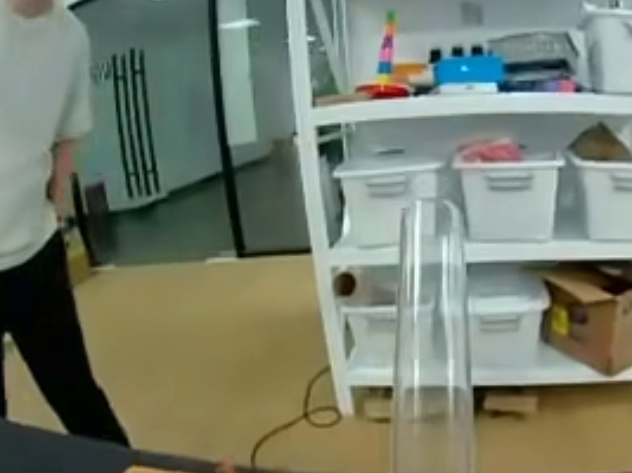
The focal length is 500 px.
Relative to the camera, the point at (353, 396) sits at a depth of 1.68 metres.
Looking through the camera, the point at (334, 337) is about 1.57 metres away.
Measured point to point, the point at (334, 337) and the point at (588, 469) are 0.87 metres apart.
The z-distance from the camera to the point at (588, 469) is 1.11 metres.
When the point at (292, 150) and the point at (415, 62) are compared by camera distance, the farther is the point at (292, 150).
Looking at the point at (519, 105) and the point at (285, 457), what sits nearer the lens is the point at (519, 105).
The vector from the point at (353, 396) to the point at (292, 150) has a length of 2.06 metres.
